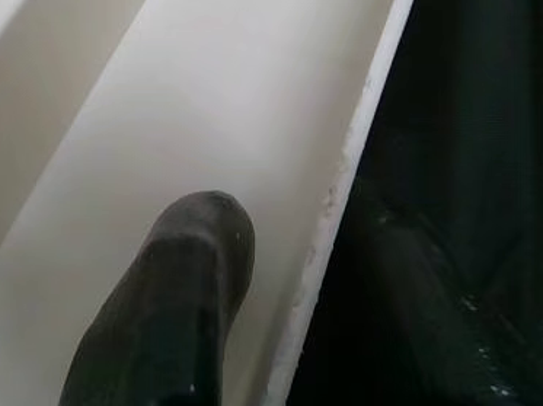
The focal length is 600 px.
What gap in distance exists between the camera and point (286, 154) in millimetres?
139

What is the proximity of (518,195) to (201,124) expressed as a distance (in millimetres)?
74

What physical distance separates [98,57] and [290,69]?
0.164 feet

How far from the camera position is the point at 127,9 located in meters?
0.156

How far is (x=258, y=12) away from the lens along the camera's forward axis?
0.164 m

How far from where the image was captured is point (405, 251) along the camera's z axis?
0.071m

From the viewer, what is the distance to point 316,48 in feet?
0.514

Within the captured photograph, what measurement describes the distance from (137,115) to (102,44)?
2.1cm

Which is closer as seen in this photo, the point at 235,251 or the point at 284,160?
the point at 235,251

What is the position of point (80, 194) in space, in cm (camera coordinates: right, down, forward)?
(-4.6, -0.2, 14.0)

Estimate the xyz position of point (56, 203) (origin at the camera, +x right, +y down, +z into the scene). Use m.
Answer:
(-0.052, 0.000, 0.139)

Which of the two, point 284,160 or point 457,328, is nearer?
point 457,328

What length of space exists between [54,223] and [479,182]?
99 millimetres

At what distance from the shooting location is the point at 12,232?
5.45 inches

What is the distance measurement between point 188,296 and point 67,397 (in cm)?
1.8

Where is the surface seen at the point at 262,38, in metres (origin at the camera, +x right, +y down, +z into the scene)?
(-0.003, -0.045, 0.160)

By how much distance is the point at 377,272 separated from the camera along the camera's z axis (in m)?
0.071

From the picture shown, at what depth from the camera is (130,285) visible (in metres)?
0.072

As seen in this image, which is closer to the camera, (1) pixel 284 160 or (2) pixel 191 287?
(2) pixel 191 287

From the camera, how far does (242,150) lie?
0.140m
